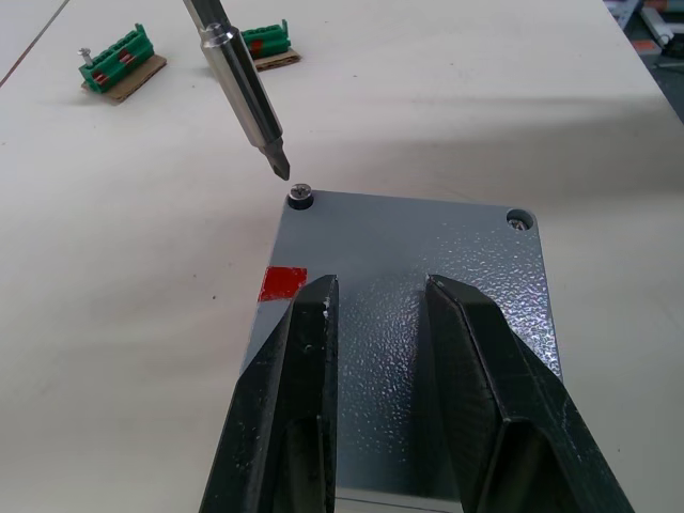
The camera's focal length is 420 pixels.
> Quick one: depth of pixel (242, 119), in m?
Around 0.088 m.
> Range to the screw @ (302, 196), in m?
About 0.117 m.
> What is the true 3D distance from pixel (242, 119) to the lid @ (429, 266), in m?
Around 0.057 m, point to point.
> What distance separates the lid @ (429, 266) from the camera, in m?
It's roughly 0.108 m from the lens.
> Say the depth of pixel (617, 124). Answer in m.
I'd say 0.227 m.
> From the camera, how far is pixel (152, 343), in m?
Close to 0.154 m.
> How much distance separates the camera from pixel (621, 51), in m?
That's 0.271 m.
